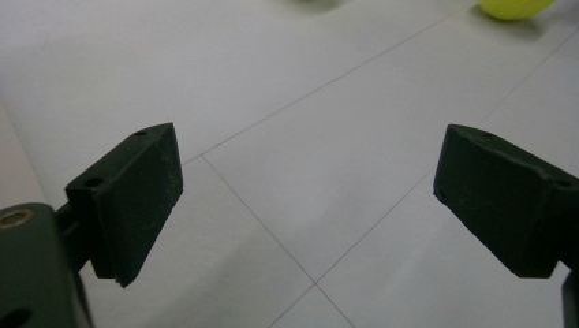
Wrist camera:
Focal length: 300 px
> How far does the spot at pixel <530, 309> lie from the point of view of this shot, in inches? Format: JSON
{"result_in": 5.0}
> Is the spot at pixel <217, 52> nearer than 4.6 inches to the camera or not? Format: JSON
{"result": false}
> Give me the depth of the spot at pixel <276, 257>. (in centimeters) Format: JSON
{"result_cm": 13.1}
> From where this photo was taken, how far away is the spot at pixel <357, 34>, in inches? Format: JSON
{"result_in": 10.0}
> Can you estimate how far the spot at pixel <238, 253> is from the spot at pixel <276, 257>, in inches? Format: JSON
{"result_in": 0.7}
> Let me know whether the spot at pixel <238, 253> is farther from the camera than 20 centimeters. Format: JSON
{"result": false}
